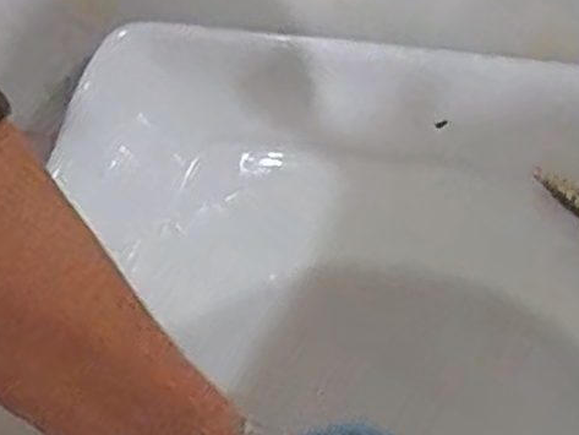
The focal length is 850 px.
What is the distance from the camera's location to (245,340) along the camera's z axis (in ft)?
1.726

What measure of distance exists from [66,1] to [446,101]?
262mm

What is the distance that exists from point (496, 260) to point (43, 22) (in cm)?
34.2

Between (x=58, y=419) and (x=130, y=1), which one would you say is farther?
(x=130, y=1)

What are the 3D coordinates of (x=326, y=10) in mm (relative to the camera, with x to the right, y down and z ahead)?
(23, -129, 533)

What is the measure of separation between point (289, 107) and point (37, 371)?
243mm

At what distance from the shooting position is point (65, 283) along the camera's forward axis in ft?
1.174

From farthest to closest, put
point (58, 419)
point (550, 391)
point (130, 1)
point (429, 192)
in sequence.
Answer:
1. point (130, 1)
2. point (429, 192)
3. point (550, 391)
4. point (58, 419)

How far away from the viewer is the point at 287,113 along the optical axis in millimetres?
530

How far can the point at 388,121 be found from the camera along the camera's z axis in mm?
522

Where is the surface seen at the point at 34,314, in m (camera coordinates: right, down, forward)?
(-0.103, 0.039, 0.352)

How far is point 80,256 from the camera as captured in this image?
36.0cm

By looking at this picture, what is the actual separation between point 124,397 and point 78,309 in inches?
1.64

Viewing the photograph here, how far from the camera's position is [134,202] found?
538 millimetres

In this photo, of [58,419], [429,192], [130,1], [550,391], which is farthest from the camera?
[130,1]

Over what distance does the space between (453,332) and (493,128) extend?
12.9cm

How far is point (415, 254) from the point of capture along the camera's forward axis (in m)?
0.510

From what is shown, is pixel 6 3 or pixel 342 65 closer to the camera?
pixel 342 65

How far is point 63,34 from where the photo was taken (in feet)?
1.949

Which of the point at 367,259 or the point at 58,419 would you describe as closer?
the point at 58,419

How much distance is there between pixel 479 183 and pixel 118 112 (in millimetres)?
229

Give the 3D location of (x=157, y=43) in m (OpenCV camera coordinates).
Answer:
(-0.082, -0.109, 0.542)

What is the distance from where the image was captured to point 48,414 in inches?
14.01
